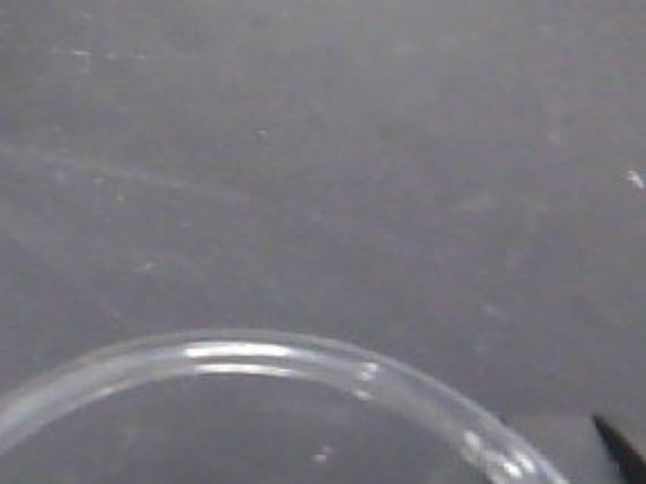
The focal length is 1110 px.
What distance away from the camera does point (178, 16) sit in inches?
11.71

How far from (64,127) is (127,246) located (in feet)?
0.145

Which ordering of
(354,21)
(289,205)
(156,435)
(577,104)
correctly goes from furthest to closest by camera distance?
(354,21)
(577,104)
(289,205)
(156,435)

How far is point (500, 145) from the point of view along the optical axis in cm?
26.6

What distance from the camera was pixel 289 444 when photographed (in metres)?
0.115

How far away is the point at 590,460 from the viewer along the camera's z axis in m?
0.109

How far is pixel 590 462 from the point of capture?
0.355ft

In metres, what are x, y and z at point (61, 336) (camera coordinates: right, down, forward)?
(-0.051, 0.018, 0.214)

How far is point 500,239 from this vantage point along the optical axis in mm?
242

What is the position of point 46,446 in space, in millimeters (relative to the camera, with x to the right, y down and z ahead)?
(-27, 20, 106)

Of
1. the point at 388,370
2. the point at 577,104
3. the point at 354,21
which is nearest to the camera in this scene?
the point at 388,370

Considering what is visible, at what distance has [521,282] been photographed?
0.233 m

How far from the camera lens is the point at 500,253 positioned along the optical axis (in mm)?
239

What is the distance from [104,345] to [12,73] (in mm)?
95

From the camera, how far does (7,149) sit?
0.253 metres

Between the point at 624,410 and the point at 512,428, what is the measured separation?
0.363 feet

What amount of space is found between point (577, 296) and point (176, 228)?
84mm

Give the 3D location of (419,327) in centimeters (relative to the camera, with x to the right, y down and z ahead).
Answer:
(1.9, 1.7, 22.2)

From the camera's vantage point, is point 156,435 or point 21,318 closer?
point 156,435

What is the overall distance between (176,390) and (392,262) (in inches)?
4.97

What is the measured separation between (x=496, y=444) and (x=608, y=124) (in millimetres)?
184

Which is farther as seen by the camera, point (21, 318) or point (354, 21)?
point (354, 21)
